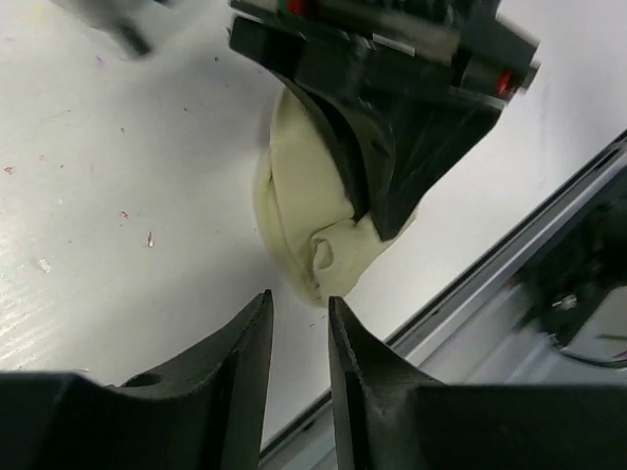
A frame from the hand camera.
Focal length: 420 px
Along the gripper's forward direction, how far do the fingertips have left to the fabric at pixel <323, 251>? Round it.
around 4 cm
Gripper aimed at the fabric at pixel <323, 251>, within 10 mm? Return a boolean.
false
